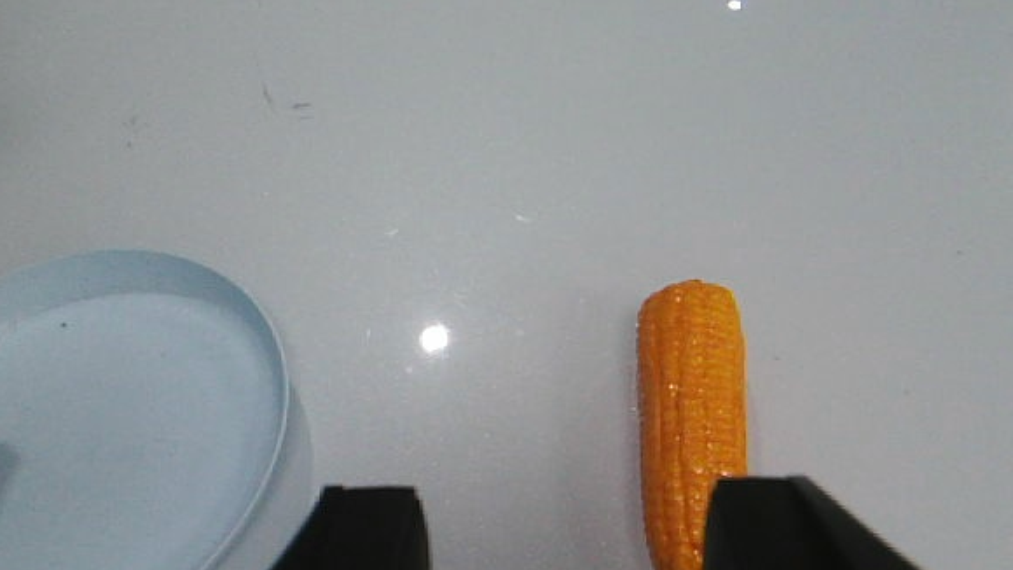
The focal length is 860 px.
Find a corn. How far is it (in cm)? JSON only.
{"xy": [689, 327], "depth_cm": 34.4}
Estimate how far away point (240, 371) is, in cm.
38.6
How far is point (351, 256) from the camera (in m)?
0.42
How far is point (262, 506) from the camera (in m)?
0.35
